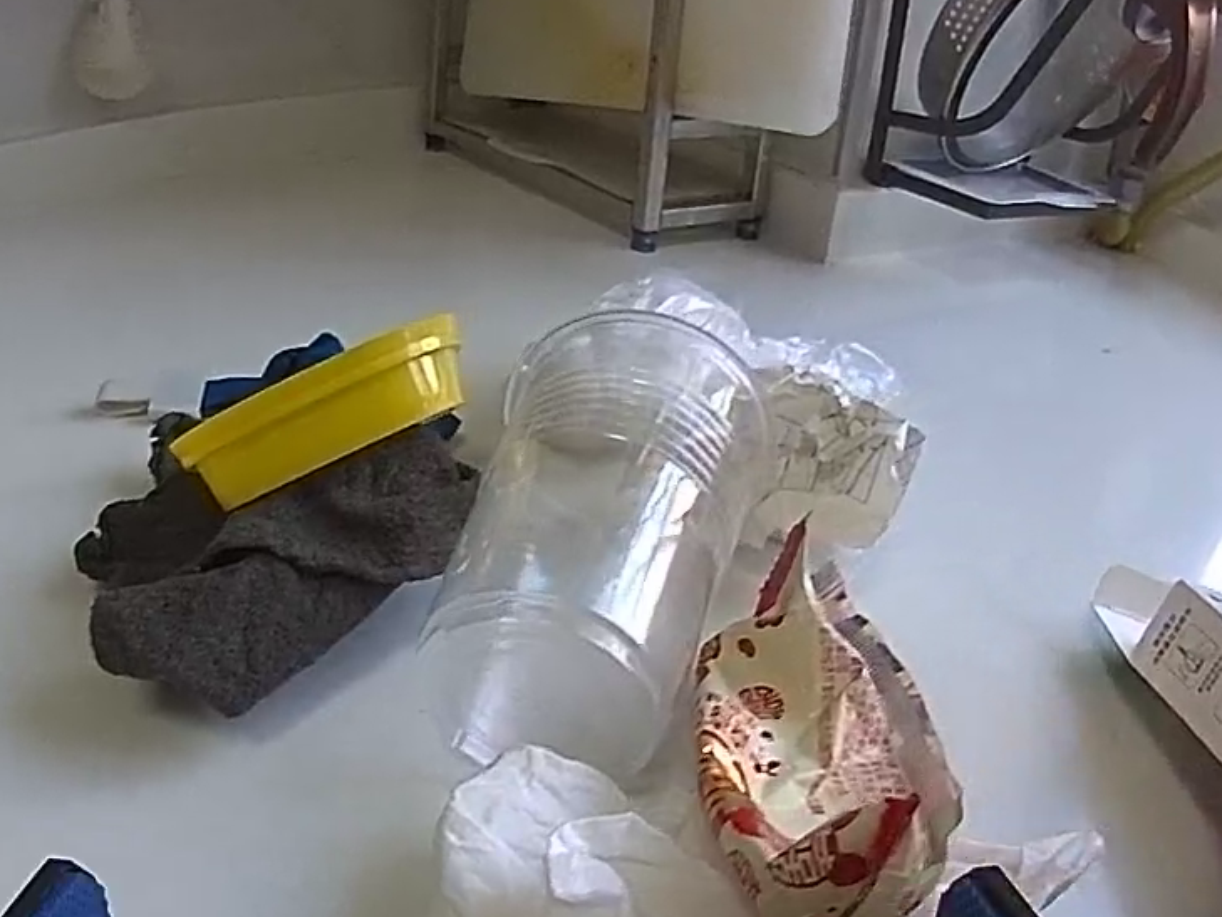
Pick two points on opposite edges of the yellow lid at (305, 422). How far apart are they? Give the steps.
True span: about 6.2 cm
Opposite edges: (196, 473), (458, 352)
Apparent span = sqrt((458 - 196)^2 + (473 - 352)^2) = 289 px
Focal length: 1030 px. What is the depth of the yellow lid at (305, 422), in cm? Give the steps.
Distance from the camera = focal length * true span / apparent span = 1030 * 6.2 / 289 = 22.1 cm
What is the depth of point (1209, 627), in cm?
20.6
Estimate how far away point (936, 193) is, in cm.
45.0
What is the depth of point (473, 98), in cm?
57.9
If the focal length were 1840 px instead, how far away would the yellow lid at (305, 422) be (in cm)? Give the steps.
Distance from the camera = focal length * true span / apparent span = 1840 * 6.2 / 289 = 39.5 cm
